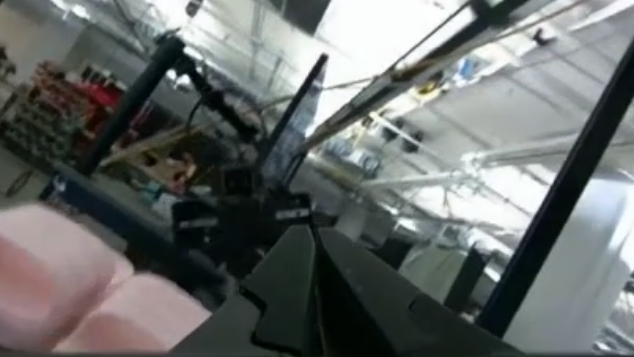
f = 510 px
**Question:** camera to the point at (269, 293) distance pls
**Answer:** Around 0.073 m.

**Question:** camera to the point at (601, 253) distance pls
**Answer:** Around 3.321 m.

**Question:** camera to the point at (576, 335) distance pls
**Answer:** Around 3.188 m.

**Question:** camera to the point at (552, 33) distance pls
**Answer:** Around 2.756 m.

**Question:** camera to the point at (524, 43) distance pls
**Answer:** Around 2.931 m.

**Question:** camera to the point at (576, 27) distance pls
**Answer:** Around 2.629 m.

